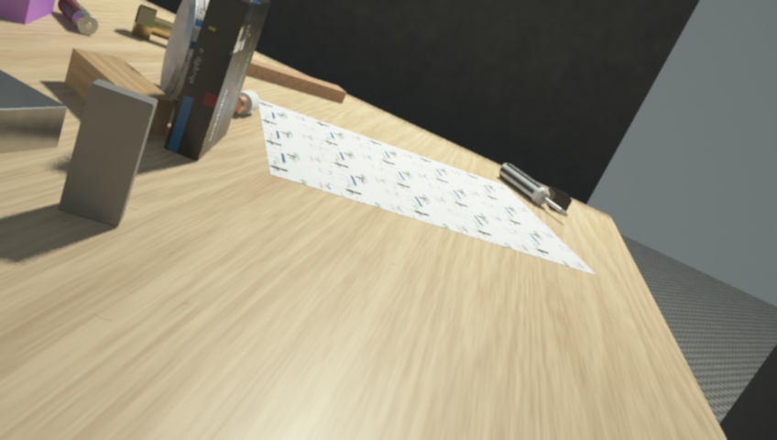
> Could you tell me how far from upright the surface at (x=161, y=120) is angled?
0°
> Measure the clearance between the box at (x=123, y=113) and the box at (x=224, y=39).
0.114m
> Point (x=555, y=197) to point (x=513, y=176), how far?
0.054m
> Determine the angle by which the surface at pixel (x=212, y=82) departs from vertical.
0°
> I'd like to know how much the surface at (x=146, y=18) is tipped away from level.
60°
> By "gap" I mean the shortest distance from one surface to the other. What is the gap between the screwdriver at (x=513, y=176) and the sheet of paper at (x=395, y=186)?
0.011m
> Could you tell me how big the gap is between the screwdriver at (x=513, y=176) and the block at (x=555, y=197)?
0.008m
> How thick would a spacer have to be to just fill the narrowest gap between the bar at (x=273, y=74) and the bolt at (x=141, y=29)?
0.049m
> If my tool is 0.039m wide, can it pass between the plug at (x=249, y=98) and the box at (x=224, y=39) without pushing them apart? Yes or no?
yes
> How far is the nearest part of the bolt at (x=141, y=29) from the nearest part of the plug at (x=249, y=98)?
0.151m
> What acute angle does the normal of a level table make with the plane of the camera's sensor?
18°
